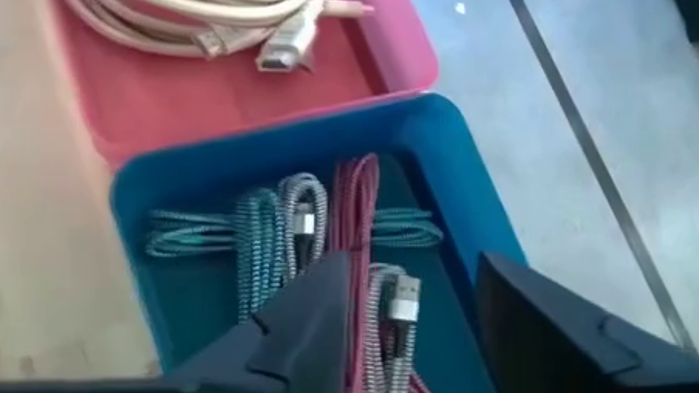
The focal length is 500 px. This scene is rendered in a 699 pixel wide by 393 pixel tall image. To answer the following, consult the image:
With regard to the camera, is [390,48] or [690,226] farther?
[690,226]

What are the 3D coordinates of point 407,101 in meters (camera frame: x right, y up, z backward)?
(0.032, 0.052, -0.271)

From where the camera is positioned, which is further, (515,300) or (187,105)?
(187,105)

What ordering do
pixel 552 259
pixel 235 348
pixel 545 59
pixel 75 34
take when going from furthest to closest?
pixel 545 59, pixel 552 259, pixel 75 34, pixel 235 348

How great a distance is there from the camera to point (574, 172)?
1.65m

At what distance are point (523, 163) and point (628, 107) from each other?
2.110 feet

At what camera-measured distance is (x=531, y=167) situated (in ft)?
5.19

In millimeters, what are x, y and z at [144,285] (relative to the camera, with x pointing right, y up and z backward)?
(-100, -43, -250)

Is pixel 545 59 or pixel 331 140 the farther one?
pixel 545 59

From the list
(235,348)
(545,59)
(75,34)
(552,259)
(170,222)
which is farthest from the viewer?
(545,59)

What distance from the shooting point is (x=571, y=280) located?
1496mm

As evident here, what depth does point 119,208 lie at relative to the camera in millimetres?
209

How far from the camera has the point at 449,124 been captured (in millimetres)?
284

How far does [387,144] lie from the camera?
1.023ft

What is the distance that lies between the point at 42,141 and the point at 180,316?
113mm

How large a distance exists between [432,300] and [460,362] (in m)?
0.04

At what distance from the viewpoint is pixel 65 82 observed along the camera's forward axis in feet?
0.89

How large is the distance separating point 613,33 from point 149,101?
216.9cm

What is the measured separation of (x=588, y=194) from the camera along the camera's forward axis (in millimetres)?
1637

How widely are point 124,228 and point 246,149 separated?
64 millimetres

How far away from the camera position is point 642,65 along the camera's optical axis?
1.99 meters

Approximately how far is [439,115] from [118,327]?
20.0cm

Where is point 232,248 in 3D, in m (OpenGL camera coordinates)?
(-0.061, -0.027, -0.268)
